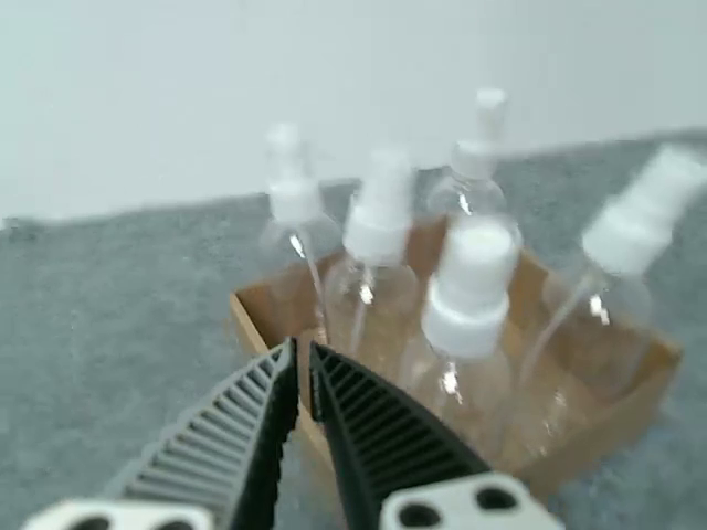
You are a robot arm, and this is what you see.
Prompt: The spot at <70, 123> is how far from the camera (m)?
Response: 0.424 metres

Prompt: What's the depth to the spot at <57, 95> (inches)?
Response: 16.0 inches

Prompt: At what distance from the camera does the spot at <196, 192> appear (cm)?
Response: 49.4 centimetres

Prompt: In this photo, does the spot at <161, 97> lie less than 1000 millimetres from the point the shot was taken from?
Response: yes

